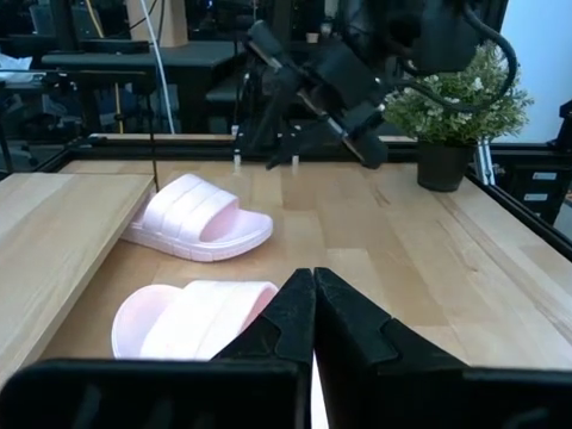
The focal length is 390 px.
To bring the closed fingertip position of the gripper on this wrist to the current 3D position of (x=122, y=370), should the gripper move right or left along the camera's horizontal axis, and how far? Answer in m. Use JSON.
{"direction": "left", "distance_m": 0.022}

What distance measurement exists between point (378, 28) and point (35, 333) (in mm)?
376

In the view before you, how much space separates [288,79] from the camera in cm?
36.6

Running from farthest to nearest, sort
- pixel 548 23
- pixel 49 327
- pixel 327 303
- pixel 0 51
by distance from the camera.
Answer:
pixel 548 23, pixel 0 51, pixel 49 327, pixel 327 303

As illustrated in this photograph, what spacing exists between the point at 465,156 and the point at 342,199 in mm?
200

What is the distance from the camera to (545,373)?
0.115 feet

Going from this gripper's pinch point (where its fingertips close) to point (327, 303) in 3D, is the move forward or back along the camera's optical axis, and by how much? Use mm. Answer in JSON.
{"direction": "back", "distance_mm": 29}

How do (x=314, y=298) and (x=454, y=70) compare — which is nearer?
(x=314, y=298)

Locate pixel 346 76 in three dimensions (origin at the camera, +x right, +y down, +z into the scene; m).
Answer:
(0.054, -0.123, 0.348)

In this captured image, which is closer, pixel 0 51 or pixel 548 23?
pixel 0 51

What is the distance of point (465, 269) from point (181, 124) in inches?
32.08

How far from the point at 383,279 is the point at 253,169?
359 millimetres

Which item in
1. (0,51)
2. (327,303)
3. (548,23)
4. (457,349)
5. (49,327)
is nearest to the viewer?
(327,303)

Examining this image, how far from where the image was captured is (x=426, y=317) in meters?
0.36

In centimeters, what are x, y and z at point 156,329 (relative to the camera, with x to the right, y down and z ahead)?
(-9.2, 8.1, 26.9)

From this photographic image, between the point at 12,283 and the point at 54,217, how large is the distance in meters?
0.12

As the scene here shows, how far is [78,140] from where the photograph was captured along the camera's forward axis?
0.76 metres

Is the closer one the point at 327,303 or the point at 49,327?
the point at 327,303

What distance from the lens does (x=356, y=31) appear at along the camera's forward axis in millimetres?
356

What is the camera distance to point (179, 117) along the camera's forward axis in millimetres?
1012

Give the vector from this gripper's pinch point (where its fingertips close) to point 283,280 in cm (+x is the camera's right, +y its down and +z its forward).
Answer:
(-1.0, 4.9, 29.4)

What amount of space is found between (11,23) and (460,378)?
298.9cm

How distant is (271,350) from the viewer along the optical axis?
0.06 meters

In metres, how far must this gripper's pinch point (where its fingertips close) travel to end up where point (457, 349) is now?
0.27

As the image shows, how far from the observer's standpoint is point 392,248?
46.7 centimetres

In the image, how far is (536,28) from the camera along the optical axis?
7.055 ft

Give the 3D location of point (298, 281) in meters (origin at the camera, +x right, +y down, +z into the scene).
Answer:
(0.003, 0.016, 0.093)
